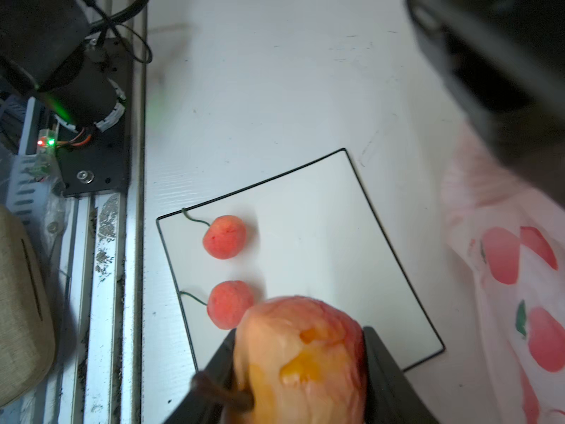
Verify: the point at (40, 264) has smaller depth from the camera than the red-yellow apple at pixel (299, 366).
no

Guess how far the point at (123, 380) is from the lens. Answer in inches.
9.2 inches, roughly.

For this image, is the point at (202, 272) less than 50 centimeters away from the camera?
yes

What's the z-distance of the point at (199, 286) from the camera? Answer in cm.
I'd estimate 24.7 centimeters.

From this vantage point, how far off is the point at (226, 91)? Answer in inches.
Looks like 12.6 inches.

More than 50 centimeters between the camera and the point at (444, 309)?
no

